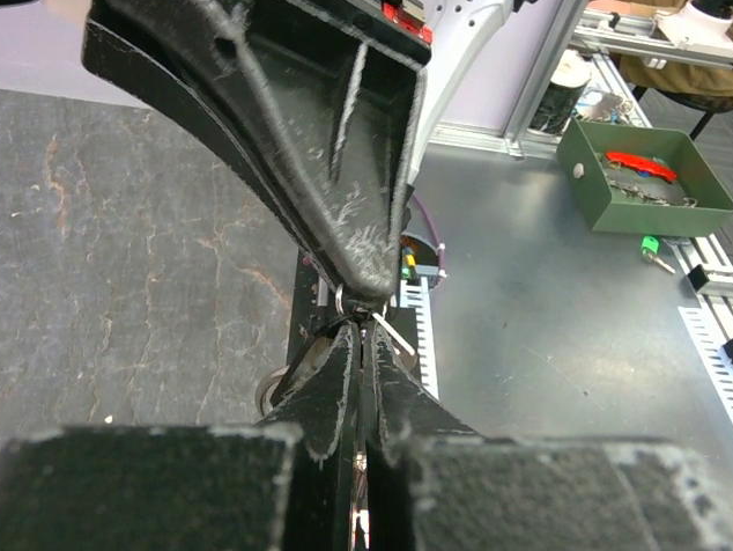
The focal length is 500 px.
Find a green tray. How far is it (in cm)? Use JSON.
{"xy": [615, 212], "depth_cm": 68.2}
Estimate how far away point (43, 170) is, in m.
0.61
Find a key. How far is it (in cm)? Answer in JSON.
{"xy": [652, 258], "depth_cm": 69.4}
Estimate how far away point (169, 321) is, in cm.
51.1
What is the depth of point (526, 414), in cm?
51.3
